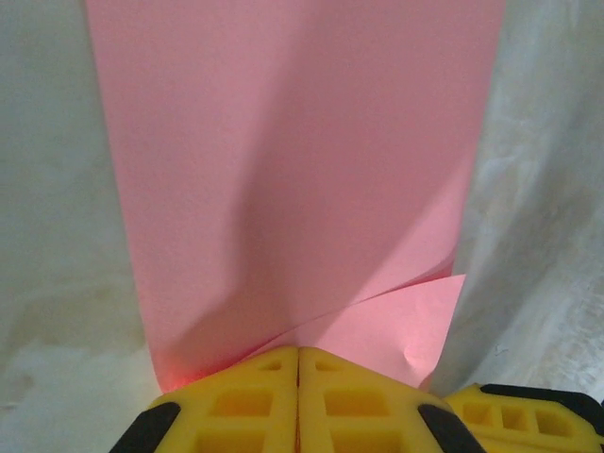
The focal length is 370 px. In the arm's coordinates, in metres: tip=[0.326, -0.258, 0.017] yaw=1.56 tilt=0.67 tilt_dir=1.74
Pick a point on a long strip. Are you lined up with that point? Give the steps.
Long strip: at (283, 160)
Where the gripper would land, going straight down: (291, 358)
Offset right in the picture ≈ -0.003 m
Offset up in the picture ≈ 0.052 m
Picture right, in the arm's axes = (cos(yaw), sin(yaw)) = (cos(1.56), sin(1.56)) = (0.011, 1.000)
Picture up, in the arm's axes = (-sin(yaw), cos(yaw)) = (-1.000, 0.011)
Move = offset right · picture right + offset up · picture up = -0.003 · (0.011, 1.000) + 0.052 · (-1.000, 0.011) = (-0.052, -0.002) m
Target = tip + move = (0.326, -0.258) + (-0.052, -0.002) = (0.274, -0.260) m
Length of the move = √((-0.052)² + (-0.002)²) = 0.052 m
Lined up (within 0.02 m)? 0.052 ≥ 0.02, so no
